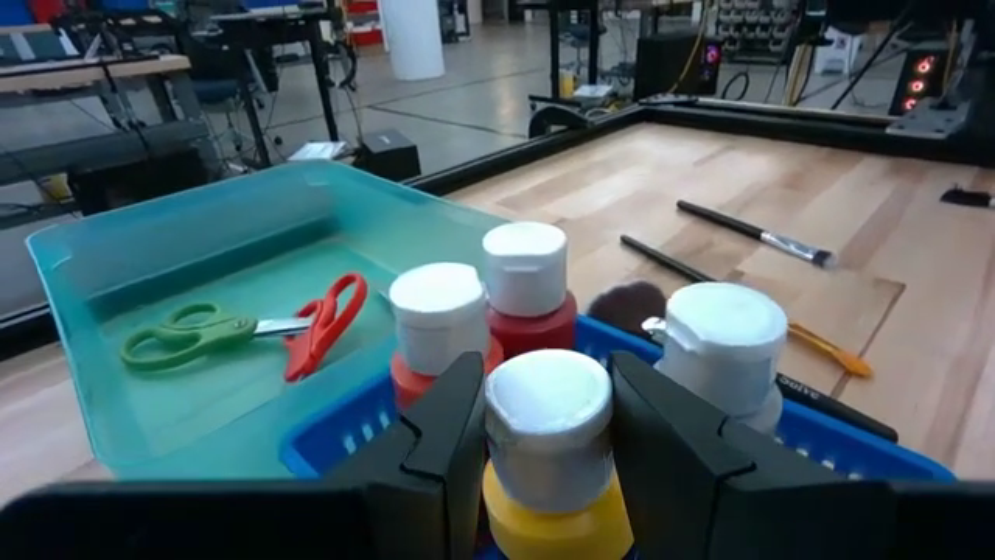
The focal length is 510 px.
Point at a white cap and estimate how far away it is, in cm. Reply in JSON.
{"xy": [523, 243], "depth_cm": 15.6}
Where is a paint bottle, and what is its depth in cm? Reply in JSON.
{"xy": [530, 297], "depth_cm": 15.5}
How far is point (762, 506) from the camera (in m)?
0.052
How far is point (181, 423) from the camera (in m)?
0.241
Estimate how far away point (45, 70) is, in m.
2.122
